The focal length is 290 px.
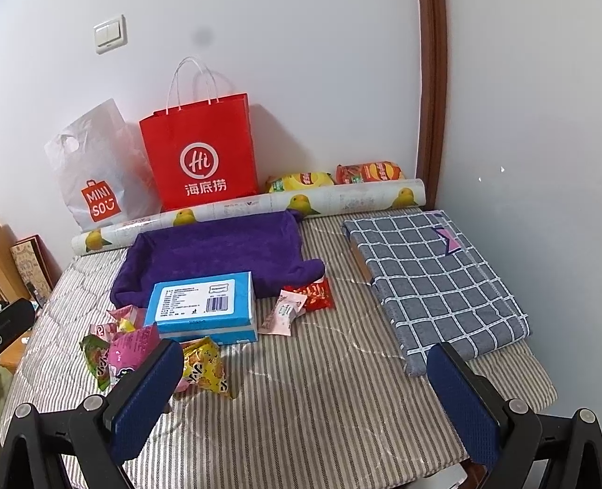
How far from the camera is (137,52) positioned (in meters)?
0.496

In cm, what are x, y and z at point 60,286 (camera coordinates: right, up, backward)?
(-56.1, -8.9, -49.6)

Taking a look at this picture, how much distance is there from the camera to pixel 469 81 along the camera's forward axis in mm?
505

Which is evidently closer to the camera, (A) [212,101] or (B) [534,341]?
(B) [534,341]

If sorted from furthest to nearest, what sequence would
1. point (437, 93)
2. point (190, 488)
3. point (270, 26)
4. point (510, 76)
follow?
point (437, 93) → point (270, 26) → point (510, 76) → point (190, 488)

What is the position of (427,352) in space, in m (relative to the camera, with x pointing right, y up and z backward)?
(0.158, -0.133, -0.319)

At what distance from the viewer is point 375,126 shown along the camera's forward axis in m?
0.707

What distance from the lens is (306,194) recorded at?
60.6cm

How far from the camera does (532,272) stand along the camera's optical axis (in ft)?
1.387

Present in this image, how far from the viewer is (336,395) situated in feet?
1.023

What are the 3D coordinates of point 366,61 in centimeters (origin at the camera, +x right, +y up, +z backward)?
(15.9, 45.8, -60.4)

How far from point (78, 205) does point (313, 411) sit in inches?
26.50

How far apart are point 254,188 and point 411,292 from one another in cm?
40.4

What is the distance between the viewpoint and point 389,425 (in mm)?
273

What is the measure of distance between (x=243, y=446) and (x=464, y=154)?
28.82 inches

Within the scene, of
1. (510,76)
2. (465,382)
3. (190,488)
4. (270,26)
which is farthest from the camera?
(270,26)

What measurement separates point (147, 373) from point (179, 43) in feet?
2.325

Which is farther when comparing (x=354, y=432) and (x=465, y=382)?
(x=354, y=432)

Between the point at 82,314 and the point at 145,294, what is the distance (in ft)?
0.572

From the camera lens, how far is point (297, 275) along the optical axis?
0.441 m

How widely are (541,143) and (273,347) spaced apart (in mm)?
560

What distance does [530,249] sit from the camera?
425 millimetres

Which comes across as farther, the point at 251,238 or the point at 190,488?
the point at 251,238
